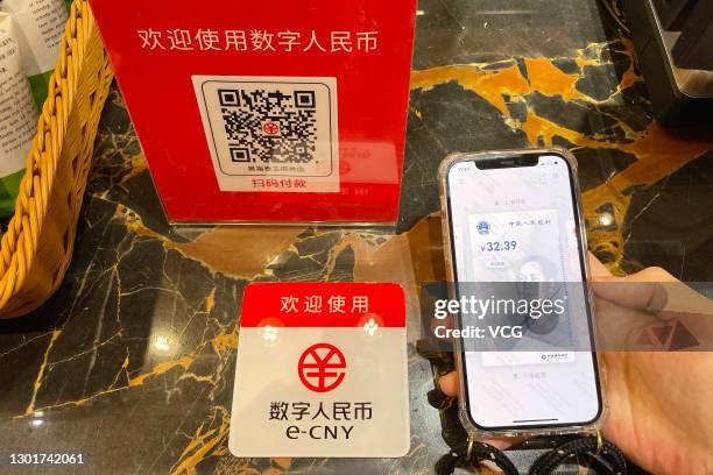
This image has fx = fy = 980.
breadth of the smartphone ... 0.07 m.
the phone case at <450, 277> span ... 0.15 m.
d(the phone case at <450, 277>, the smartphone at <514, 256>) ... 0.04 m.
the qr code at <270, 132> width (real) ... 0.08 m.
